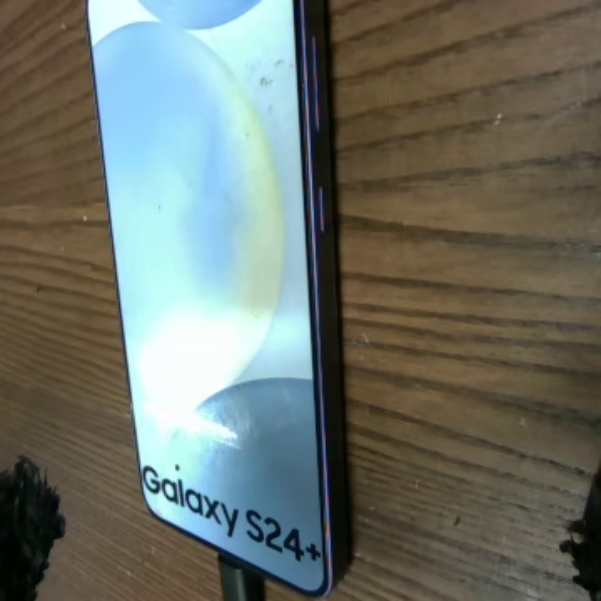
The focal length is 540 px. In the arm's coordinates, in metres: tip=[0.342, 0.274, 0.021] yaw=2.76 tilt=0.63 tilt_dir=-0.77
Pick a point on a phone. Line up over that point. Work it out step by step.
Phone: pixel (209, 65)
Going straight down, the gripper lands at: (401, 433)
Gap right in the image ≈ -0.047 m
Gap up in the image ≈ 0.080 m
Image right, in the arm's axes = (cos(yaw), sin(yaw)) = (cos(2.76), sin(2.76)) = (-0.928, 0.372)
Image up, in the arm's axes = (-sin(yaw), cos(yaw)) = (-0.372, -0.928)
Move = gap right × image right + gap up × image up = -0.047 × (-0.928, 0.372) + 0.080 × (-0.372, -0.928) = (0.014, -0.092) m
New position = tip + move = (0.342, 0.274) + (0.014, -0.092) = (0.356, 0.182) m
Length of the move = √(0.014² + (-0.092)²) = 0.093 m
Lined up already (within 0.02 m)? 0.093 ≥ 0.02, so no
